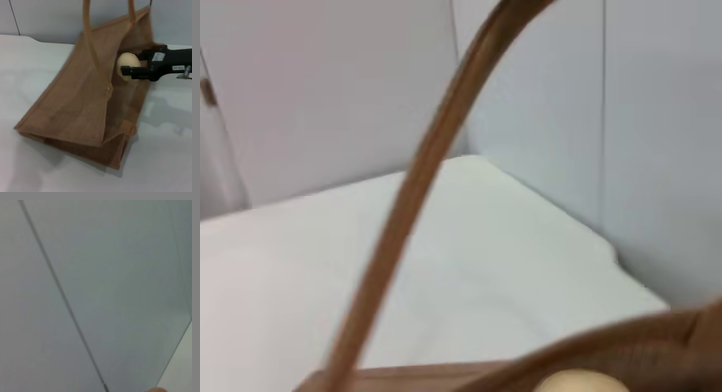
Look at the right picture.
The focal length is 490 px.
Input: Quick one: depth of the point at (271, 293)? Use a full sentence.
Output: In this image, the depth of the point at (271, 293) is roughly 59.9 cm.
Input: Measure how far the point at (298, 40) and the point at (613, 300) are from each other. Use a full sentence.
Output: The 3D distance between the point at (298, 40) and the point at (613, 300) comes to 60.1 cm.
Input: The point at (605, 271) — depth? Use a full sentence.
Output: From the viewpoint of this photo, the point at (605, 271) is 54.3 cm away.
Input: Tell me which of the point at (462, 227) and the point at (267, 152) sits nearer to the lens. Use a full sentence.
Output: Comparing the point at (462, 227) with the point at (267, 152), the nearer to the camera is the point at (462, 227).
Input: What's the camera's distance to the point at (208, 111)? Use a full sentence.
Output: Along the camera's viewing axis, the point at (208, 111) is 77.8 cm out.
